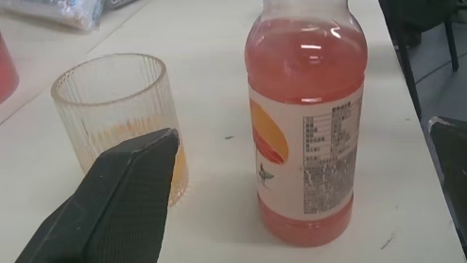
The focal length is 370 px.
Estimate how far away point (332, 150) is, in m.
0.199
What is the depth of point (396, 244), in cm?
22.4
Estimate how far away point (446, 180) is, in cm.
9.1
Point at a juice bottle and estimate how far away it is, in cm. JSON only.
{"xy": [306, 46], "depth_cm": 17.9}
